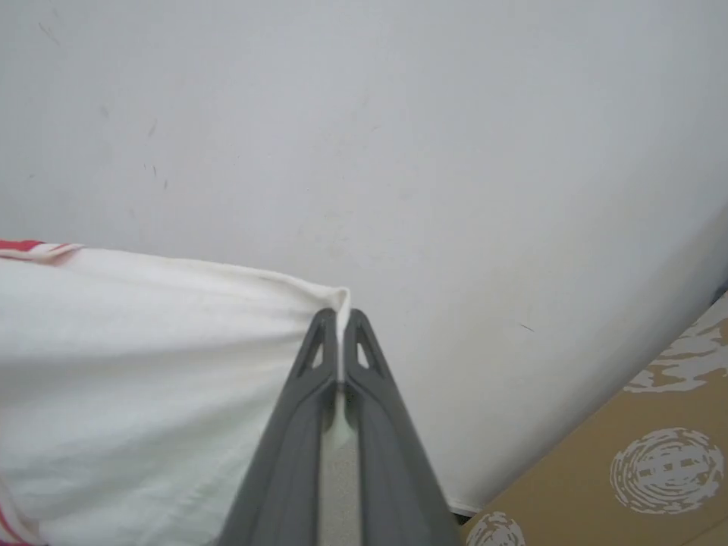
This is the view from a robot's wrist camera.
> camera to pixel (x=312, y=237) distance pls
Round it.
Roughly 56 cm from the viewpoint.
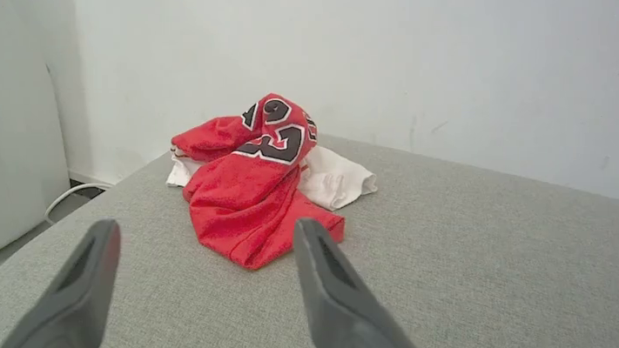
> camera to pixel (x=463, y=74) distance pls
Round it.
Roughly 71 cm from the viewpoint.
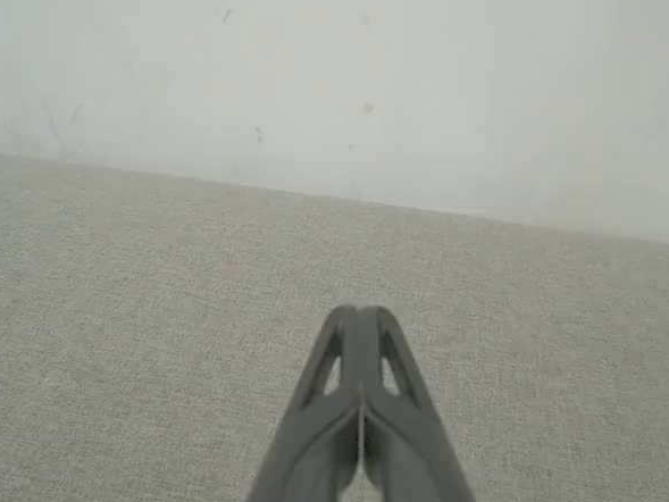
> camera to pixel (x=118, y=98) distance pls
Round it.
Roughly 68 cm from the viewpoint.
